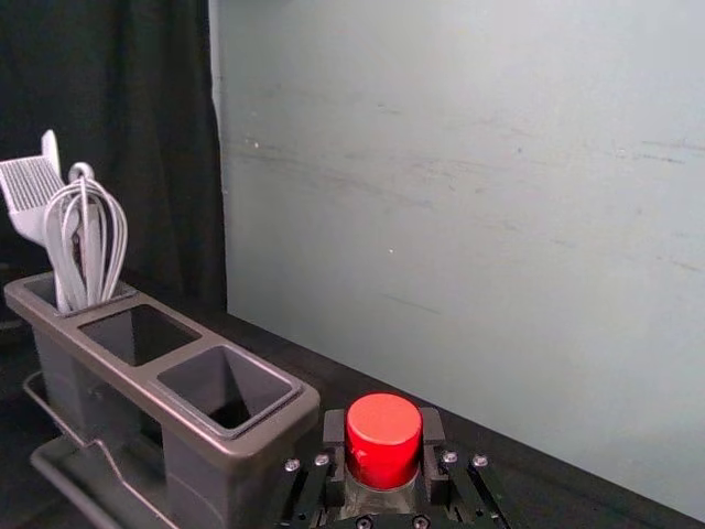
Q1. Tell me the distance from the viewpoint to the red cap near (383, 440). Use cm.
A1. about 13.8 centimetres

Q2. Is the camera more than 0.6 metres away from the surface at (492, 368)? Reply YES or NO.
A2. YES

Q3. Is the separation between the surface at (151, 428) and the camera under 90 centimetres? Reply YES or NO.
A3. YES

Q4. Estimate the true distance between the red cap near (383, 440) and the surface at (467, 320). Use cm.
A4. about 65.1 centimetres

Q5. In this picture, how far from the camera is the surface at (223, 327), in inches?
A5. about 22.6 inches

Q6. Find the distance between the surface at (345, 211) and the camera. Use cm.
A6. about 81.8 centimetres

